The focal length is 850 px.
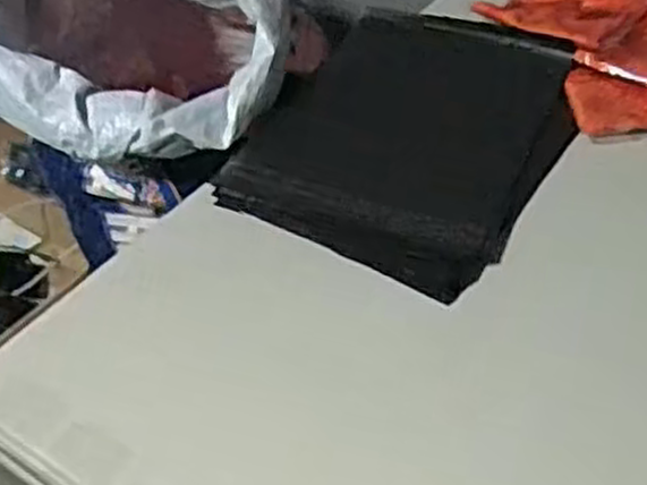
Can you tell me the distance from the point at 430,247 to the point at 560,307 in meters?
0.096

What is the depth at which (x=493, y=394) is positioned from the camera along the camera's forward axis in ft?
1.750

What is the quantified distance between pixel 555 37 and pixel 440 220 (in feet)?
0.718

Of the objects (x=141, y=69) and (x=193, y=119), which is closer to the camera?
(x=193, y=119)

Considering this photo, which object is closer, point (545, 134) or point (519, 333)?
point (519, 333)

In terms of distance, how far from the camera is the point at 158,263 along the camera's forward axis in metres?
0.581

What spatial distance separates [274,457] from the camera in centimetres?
50.7

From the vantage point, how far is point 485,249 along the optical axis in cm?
56.1

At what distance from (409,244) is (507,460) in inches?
6.23

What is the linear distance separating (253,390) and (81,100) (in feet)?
0.868

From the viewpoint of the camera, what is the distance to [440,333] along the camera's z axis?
545 mm

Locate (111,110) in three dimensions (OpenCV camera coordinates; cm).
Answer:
(-15.4, -9.6, 65.8)

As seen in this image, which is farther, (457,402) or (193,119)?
(193,119)

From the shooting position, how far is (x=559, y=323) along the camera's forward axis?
548 mm

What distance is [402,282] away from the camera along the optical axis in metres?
0.561

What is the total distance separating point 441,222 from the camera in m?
0.582

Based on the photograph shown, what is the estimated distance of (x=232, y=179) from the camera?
633 mm

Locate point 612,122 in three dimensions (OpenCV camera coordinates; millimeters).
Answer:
(221, -91, 637)

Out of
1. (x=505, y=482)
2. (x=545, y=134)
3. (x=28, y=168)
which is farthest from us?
(x=28, y=168)

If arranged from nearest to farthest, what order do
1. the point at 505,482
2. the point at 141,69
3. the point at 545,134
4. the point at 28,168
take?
the point at 505,482 → the point at 545,134 → the point at 141,69 → the point at 28,168

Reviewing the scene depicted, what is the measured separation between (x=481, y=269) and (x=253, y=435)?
0.596 feet

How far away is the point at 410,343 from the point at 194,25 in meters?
0.585

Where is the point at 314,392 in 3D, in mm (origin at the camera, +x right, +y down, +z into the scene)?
(-5, 95, 535)
